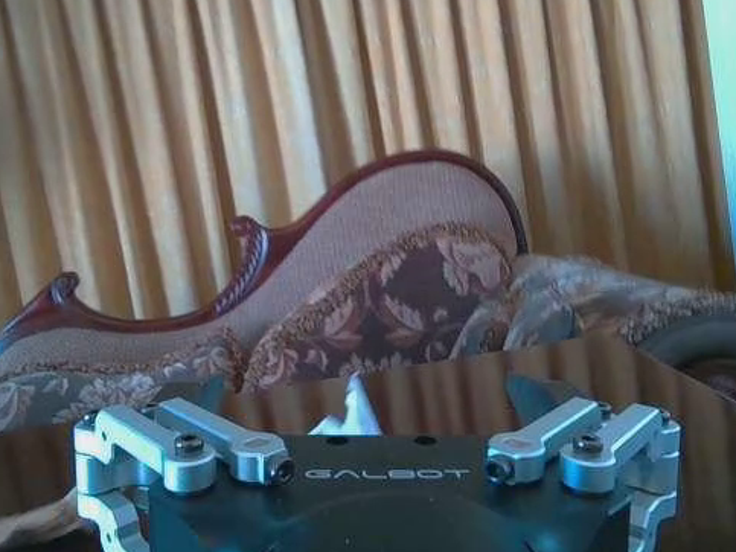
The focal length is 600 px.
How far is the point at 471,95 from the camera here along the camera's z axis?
2.290 meters

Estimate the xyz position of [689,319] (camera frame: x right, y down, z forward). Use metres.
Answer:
(0.493, 0.066, 0.940)

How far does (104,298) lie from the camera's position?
225.8 cm

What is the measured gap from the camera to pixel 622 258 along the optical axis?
234.1 centimetres

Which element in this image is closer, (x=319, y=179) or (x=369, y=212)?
(x=369, y=212)

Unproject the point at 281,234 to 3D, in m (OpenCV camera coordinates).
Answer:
(-0.261, -0.127, 1.778)

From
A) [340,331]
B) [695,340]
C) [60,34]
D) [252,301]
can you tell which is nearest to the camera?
[695,340]

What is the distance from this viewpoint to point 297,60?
2.158 m

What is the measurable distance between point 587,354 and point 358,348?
0.956m

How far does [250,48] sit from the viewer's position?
2.176 meters

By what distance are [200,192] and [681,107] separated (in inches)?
73.79

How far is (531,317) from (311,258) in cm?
81.0

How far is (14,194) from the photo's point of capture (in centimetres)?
221.1

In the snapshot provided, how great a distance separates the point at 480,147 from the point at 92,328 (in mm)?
1533

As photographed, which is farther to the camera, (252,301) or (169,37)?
(169,37)

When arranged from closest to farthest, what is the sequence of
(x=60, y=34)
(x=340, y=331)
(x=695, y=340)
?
(x=695, y=340), (x=340, y=331), (x=60, y=34)

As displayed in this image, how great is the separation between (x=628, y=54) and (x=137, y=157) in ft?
6.325

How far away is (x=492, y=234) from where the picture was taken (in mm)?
1705

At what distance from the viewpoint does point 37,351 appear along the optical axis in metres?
1.662

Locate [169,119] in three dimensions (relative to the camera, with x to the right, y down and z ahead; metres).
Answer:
(-0.751, -0.593, 2.199)

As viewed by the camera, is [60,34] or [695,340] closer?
[695,340]

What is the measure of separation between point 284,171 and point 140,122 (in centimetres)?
57.5

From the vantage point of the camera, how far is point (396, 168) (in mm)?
1742
